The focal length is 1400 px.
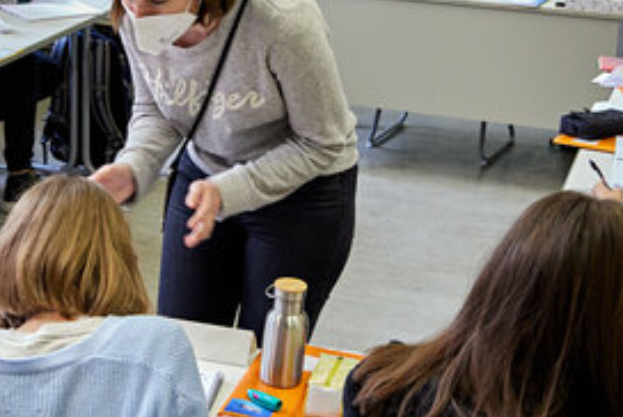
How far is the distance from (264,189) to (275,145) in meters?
0.12

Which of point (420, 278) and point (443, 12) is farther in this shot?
point (443, 12)

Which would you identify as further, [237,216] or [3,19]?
[3,19]

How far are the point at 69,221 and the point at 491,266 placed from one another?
0.53 meters

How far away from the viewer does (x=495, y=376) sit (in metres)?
1.52

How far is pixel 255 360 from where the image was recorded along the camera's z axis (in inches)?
92.7

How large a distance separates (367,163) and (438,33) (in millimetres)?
606

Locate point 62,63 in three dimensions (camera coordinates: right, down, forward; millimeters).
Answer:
(-928, -544, 5170)

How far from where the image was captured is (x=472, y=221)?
16.9 ft

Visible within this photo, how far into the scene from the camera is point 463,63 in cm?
552

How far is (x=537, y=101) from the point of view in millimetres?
5483

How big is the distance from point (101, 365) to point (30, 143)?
11.5 feet

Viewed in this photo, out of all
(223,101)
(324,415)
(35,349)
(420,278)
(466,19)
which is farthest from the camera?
(466,19)

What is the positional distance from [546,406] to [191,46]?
1.26m

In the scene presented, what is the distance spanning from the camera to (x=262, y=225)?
8.76ft

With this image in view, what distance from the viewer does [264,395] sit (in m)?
2.23

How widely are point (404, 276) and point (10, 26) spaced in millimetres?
1526

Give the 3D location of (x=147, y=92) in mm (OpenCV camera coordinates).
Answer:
(-325, -230, 2758)

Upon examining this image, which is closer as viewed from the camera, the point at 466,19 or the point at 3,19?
the point at 3,19

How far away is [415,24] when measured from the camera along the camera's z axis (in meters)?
5.52

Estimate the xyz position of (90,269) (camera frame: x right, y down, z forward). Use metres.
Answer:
(-0.27, 0.08, 1.73)

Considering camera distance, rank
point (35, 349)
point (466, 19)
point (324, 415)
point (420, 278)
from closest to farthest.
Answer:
point (35, 349) → point (324, 415) → point (420, 278) → point (466, 19)

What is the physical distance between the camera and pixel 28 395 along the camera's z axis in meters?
1.61
